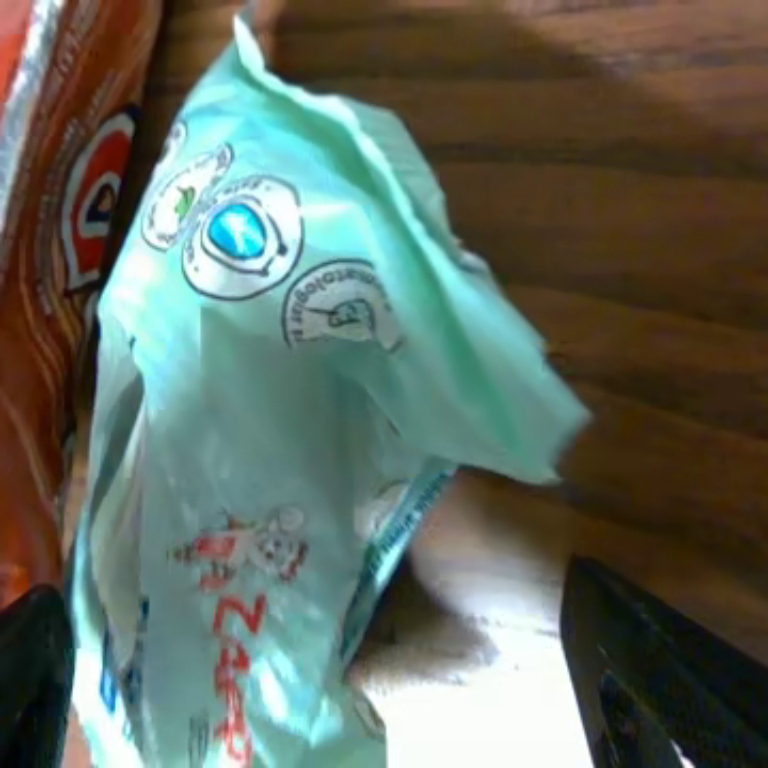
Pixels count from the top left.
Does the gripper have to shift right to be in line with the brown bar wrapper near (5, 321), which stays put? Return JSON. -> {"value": false}
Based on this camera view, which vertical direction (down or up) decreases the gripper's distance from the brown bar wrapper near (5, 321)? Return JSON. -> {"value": "up"}
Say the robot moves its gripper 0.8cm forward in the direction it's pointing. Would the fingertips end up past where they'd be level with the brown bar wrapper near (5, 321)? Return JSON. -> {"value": false}
